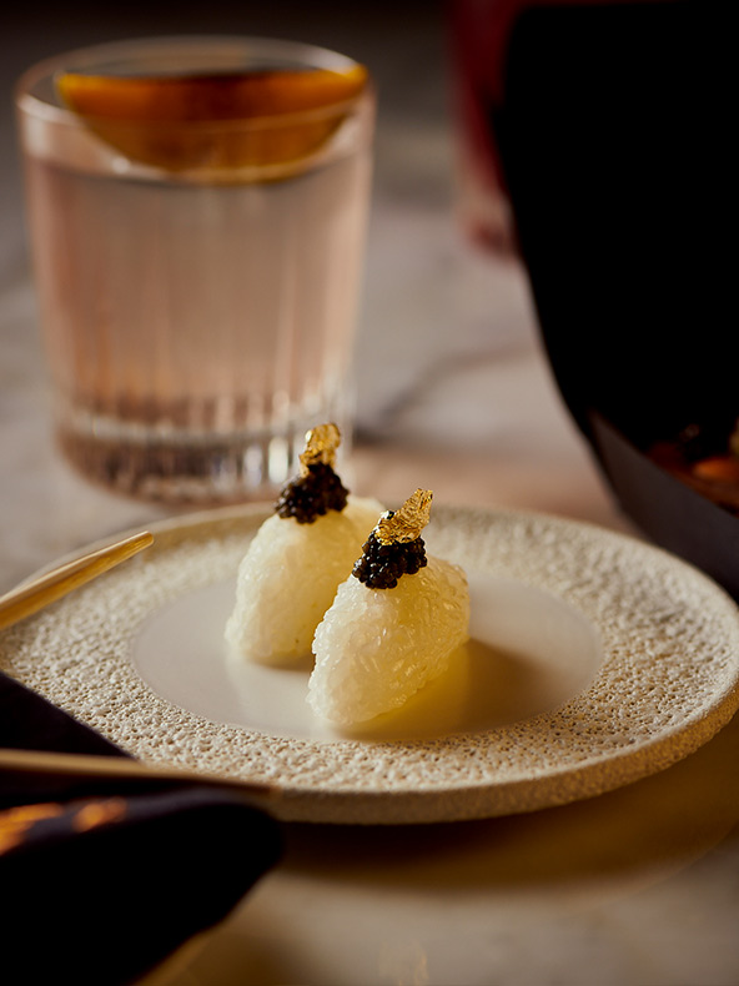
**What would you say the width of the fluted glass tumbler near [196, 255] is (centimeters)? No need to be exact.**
8

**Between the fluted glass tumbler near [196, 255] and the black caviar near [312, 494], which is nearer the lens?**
black caviar

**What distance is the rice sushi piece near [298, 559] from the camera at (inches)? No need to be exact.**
15

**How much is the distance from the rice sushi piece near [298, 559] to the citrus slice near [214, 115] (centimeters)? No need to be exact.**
13

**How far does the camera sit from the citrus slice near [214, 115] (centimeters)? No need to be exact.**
46

